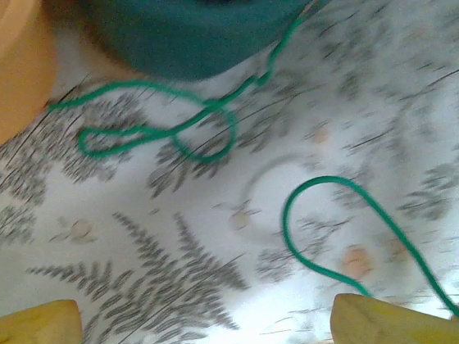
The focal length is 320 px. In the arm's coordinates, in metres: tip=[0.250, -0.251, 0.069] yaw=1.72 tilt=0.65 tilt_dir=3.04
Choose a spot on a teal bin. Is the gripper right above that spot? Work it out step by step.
Teal bin: pixel (183, 40)
Spot straight below the gripper: (182, 292)
Gap right in the picture: about -0.007 m
Gap up in the picture: about 0.086 m
Picture right, in the arm's axes = (cos(yaw), sin(yaw)) = (cos(1.72), sin(1.72)) = (-0.149, 0.989)
Picture up, in the arm's axes = (-sin(yaw), cos(yaw)) = (-0.989, -0.149)
Move = gap right * picture right + gap up * picture up = -0.007 * (-0.149, 0.989) + 0.086 * (-0.989, -0.149) = (-0.084, -0.020) m
Target = tip + move = (0.250, -0.251) + (-0.084, -0.020) = (0.166, -0.271) m
Distance to move = sqrt((-0.084)^2 + (-0.020)^2) = 0.086 m
Lined up (within 0.02 m)? 0.086 >= 0.02, so no
